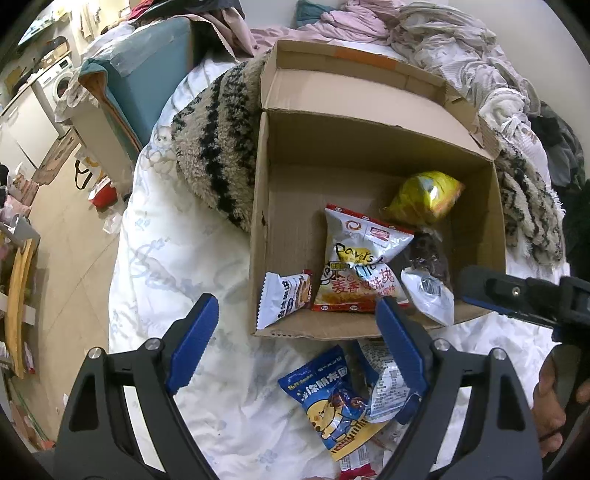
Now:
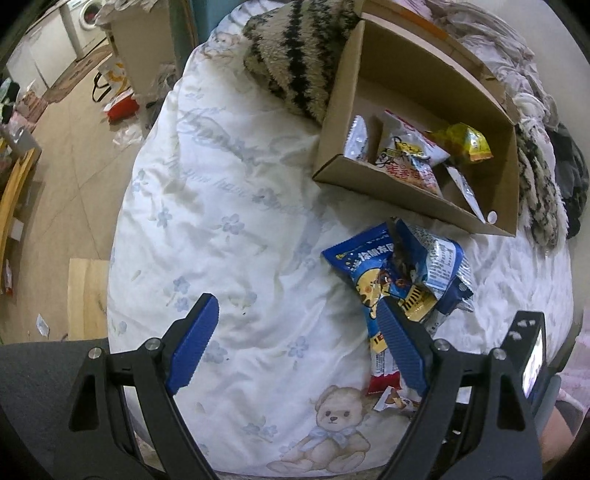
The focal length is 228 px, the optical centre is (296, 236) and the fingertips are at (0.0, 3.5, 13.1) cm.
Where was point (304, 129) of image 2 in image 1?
[246, 248]
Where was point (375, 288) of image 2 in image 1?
[325, 415]
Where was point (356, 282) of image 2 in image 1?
[306, 412]
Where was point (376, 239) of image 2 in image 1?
[328, 364]
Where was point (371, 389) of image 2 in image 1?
[342, 478]
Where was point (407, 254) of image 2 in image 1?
[365, 370]
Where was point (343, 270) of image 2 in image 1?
[296, 399]
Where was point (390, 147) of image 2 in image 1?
[333, 259]
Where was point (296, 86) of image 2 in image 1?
[225, 207]
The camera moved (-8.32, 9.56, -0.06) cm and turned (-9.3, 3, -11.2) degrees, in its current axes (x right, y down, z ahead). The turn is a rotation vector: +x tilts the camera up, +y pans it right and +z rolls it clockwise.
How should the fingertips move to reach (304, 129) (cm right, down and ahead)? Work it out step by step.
Match in image 1: (246, 248)
Lens distortion: too large to triangulate
Depth: about 26.8 cm
Right of the camera: about 0.9 cm
Down from the camera: about -13.7 cm
Offset = (right, down, depth) - fingertips = (0.9, -13.7, 26.8) - (0.0, 3.5, 13.1) = (0.9, -17.2, 13.7) cm
Would closing now pinch that exact spot? no
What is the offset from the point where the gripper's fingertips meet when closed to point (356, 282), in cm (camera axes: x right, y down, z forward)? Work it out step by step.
Match in image 1: (306, 412)
Lens distortion: too large to triangulate
Depth: about 19.5 cm
Right of the camera: about 5.3 cm
Down from the camera: about 4.1 cm
Offset = (right, down, depth) - fingertips = (5.3, 4.1, 19.5) - (0.0, 3.5, 13.1) = (5.3, 0.6, 6.4) cm
Would closing now pinch that exact spot? no
